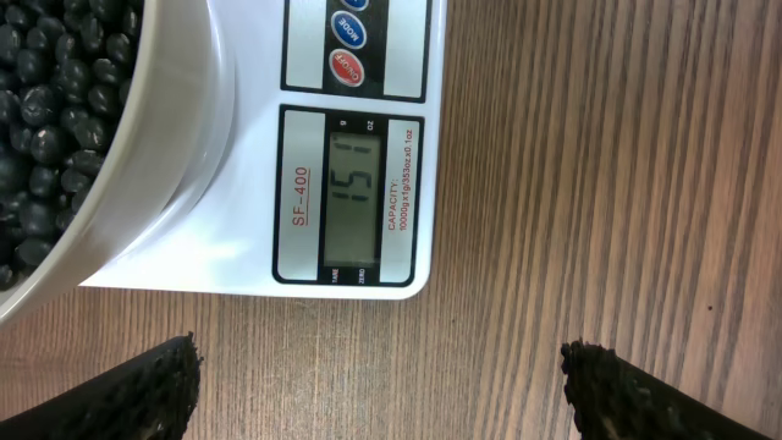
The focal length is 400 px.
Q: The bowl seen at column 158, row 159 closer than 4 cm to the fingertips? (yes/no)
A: no
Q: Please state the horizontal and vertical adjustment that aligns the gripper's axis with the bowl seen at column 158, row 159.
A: left 5.3 cm, up 4.5 cm
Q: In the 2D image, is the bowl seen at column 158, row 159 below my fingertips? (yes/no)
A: no
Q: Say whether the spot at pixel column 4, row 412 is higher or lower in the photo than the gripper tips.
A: lower
